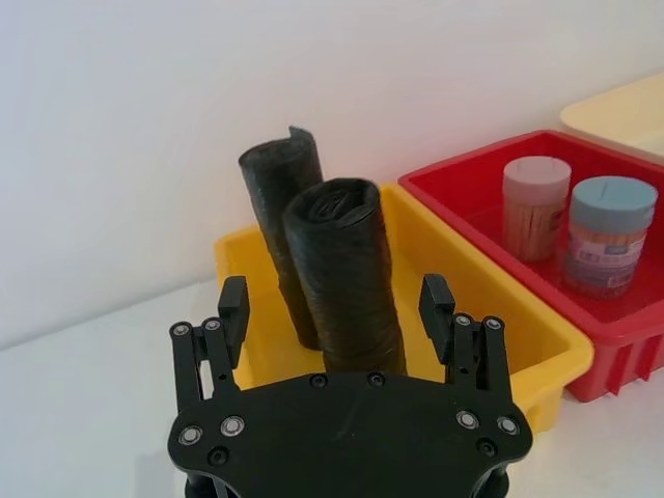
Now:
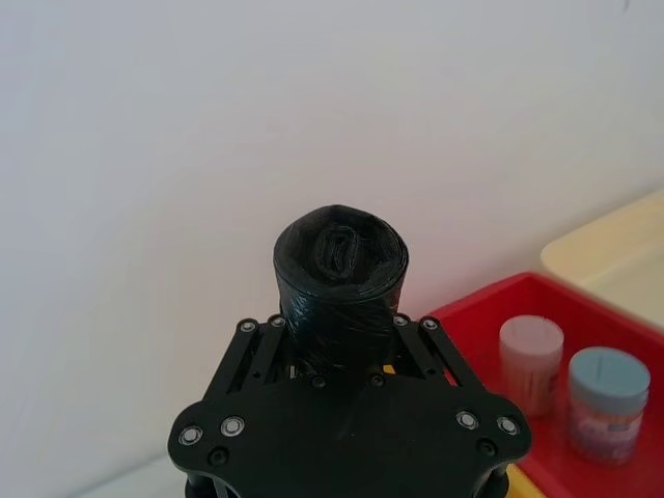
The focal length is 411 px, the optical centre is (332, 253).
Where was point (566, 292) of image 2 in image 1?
[582, 142]
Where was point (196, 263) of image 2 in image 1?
[193, 90]
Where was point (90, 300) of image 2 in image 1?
[87, 120]
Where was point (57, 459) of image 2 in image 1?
[66, 286]
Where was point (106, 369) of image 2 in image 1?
[106, 199]
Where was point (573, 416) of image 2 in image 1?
[571, 246]
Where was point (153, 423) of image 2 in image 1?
[154, 262]
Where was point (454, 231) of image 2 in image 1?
[468, 87]
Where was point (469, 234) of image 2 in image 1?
[484, 93]
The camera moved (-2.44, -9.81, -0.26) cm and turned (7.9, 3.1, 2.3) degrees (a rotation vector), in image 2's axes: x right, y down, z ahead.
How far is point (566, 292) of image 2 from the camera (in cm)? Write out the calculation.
Match in image 1: (582, 142)
Lens distortion: small
Without the rotation = (582, 142) rotated by (-7.9, -3.1, -2.3) degrees = (543, 194)
Shift in y = 194 − 292 = -98 px
Pixels from centre = 194 − 253 = -59 px
Depth = (focal length × move down − pixels from centre × move ahead) ÷ shift = (411 × (-9.81) − (-59) × (-0.26)) ÷ (-98) = (-4031.91 − 15.34) ÷ (-98) = -4047.25 ÷ (-98) = 41.3 cm
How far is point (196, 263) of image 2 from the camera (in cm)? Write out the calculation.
Match in image 1: (193, 90)
Lens distortion: small
Without the rotation = (193, 90) rotated by (-7.9, -3.1, -2.3) degrees = (169, 156)
Shift in y = 156 − 263 = -107 px
Pixels from centre = 156 − 253 = -97 px
Depth = (focal length × move down − pixels from centre × move ahead) ÷ shift = (411 × (-9.81) − (-97) × (-0.26)) ÷ (-107) = (-4031.91 − 25.22) ÷ (-107) = -4057.13 ÷ (-107) = 37.9 cm
